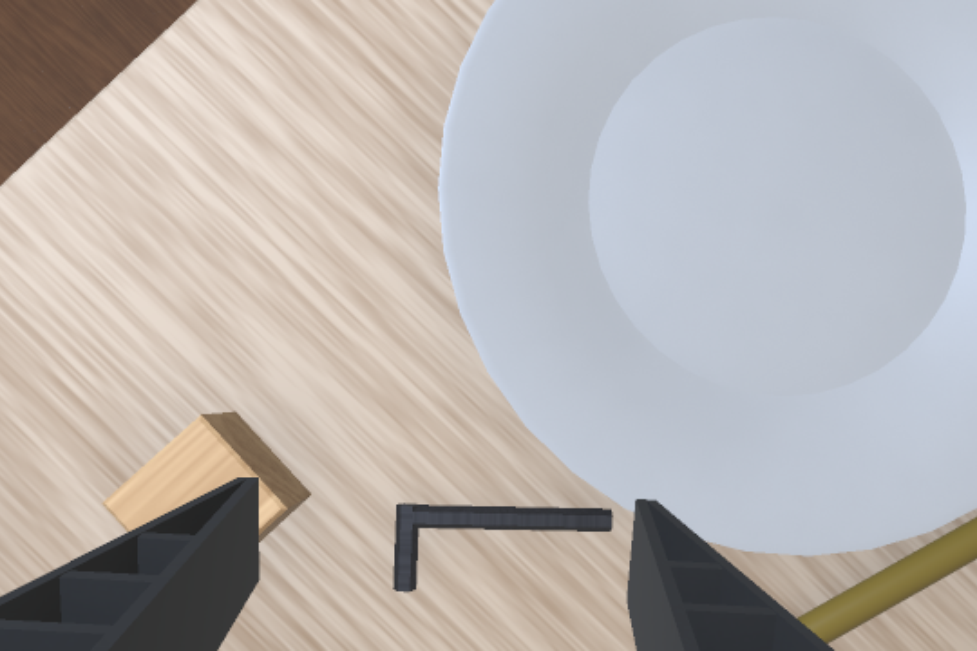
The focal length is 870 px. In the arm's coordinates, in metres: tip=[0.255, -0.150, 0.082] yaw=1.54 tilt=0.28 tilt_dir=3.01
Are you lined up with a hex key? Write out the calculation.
Hex key: at (482, 521)
Spot straight below the gripper: (465, 472)
Gap right in the image ≈ 0.005 m
Gap up in the image ≈ -0.014 m
Image right, in the arm's axes = (cos(yaw), sin(yaw)) = (cos(1.54), sin(1.54)) = (0.031, 1.000)
Image up, in the arm's axes = (-sin(yaw), cos(yaw)) = (-1.000, 0.031)
Move = gap right · image right + gap up · image up = 0.005 · (0.031, 1.000) + (-0.014) · (-1.000, 0.031) = (0.014, 0.005) m
New position = tip + move = (0.255, -0.150) + (0.014, 0.005) = (0.269, -0.145) m
Distance to move = √(0.014² + 0.005²) = 0.015 m
Lined up (within 0.02 m)? 0.015 < 0.02, so yes
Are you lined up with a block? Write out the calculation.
Block: at (205, 469)
Spot straight below the gripper: (465, 472)
Gap right in the image ≈ -0.066 m
Gap up in the image ≈ 0.000 m
Image right, in the arm's axes = (cos(yaw), sin(yaw)) = (cos(1.54), sin(1.54)) = (0.031, 1.000)
Image up, in the arm's axes = (-sin(yaw), cos(yaw)) = (-1.000, 0.031)
Move = gap right · image right + gap up · image up = -0.066 · (0.031, 1.000) + 0.000 · (-1.000, 0.031) = (-0.002, -0.066) m
New position = tip + move = (0.255, -0.150) + (-0.002, -0.066) = (0.253, -0.216) m
Distance to move = √((-0.002)² + (-0.066)²) = 0.066 m
Lined up (within 0.02 m)? 0.066 ≥ 0.02, so no
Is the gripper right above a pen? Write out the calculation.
Pen: at (929, 565)
Spot straight below the gripper: (465, 472)
Gap right in the image ≈ 0.137 m
Gap up in the image ≈ -0.019 m
Image right, in the arm's axes = (cos(yaw), sin(yaw)) = (cos(1.54), sin(1.54)) = (0.031, 1.000)
Image up, in the arm's axes = (-sin(yaw), cos(yaw)) = (-1.000, 0.031)
Move = gap right · image right + gap up · image up = 0.137 · (0.031, 1.000) + (-0.019) · (-1.000, 0.031) = (0.023, 0.136) m
New position = tip + move = (0.255, -0.150) + (0.023, 0.136) = (0.278, -0.014) m
Distance to move = √(0.023² + 0.136²) = 0.138 m
Lined up (within 0.02 m)? 0.138 ≥ 0.02, so no
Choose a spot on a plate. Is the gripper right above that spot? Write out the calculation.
Plate: at (787, 250)
Spot straight below the gripper: (465, 472)
Gap right in the image ≈ 0.093 m
Gap up in the image ≈ 0.073 m
Image right, in the arm's axes = (cos(yaw), sin(yaw)) = (cos(1.54), sin(1.54)) = (0.031, 1.000)
Image up, in the arm's axes = (-sin(yaw), cos(yaw)) = (-1.000, 0.031)
Move = gap right · image right + gap up · image up = 0.093 · (0.031, 1.000) + 0.073 · (-1.000, 0.031) = (-0.070, 0.095) m
New position = tip + move = (0.255, -0.150) + (-0.070, 0.095) = (0.185, -0.055) m
Distance to move = √((-0.070)² + 0.095²) = 0.118 m
Lined up (within 0.02 m)? 0.118 ≥ 0.02, so no
